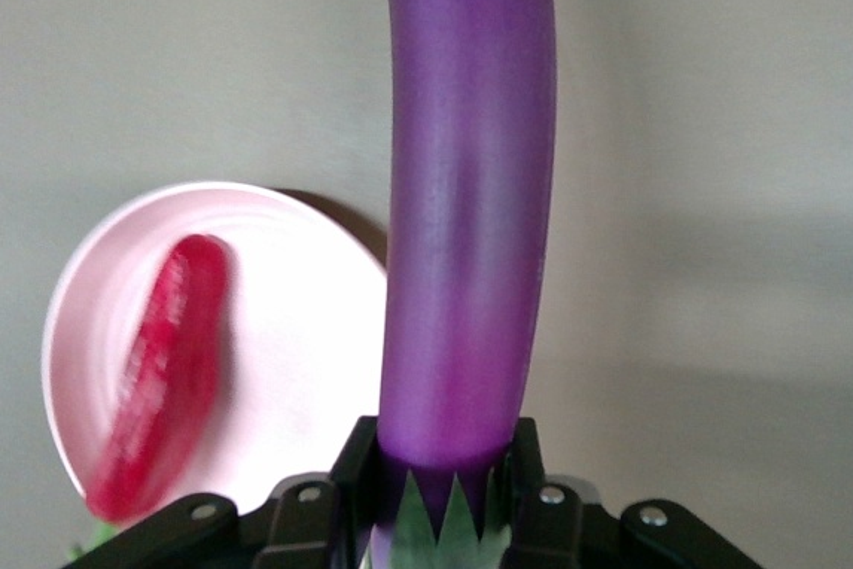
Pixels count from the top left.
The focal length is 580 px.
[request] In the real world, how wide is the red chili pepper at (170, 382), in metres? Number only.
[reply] 0.040
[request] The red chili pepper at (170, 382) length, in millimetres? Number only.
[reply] 134
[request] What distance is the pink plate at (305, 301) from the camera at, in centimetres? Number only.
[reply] 27.5
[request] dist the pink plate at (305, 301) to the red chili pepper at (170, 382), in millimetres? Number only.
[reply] 67
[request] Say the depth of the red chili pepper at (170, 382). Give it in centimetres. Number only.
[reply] 25.3
